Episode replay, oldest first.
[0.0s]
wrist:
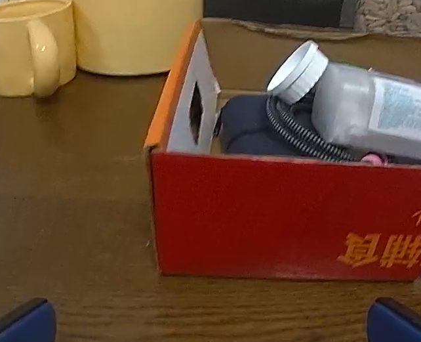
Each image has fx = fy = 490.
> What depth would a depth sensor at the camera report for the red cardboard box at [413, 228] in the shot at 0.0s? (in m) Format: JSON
{"value_m": 0.209}
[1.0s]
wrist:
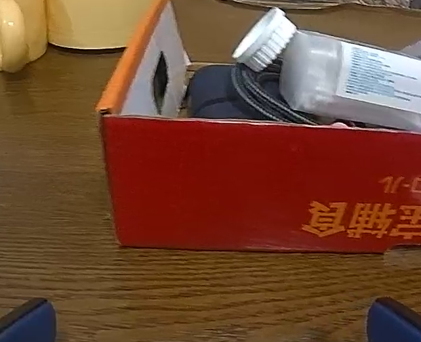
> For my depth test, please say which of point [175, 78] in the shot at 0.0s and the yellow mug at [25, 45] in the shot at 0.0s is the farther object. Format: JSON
{"value": "yellow mug at [25, 45] in the shot at 0.0s"}
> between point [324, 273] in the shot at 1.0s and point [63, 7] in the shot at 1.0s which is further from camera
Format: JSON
{"value": "point [63, 7] in the shot at 1.0s"}
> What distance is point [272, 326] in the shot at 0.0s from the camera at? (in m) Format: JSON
{"value_m": 0.210}
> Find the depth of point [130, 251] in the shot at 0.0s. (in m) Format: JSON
{"value_m": 0.254}
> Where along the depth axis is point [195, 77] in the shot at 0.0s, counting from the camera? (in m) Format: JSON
{"value_m": 0.325}
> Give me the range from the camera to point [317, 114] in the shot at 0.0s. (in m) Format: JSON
{"value_m": 0.279}
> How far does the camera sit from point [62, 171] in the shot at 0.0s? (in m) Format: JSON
{"value_m": 0.322}
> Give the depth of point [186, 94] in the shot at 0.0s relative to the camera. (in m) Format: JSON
{"value_m": 0.286}
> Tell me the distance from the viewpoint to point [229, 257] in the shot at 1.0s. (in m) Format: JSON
{"value_m": 0.224}
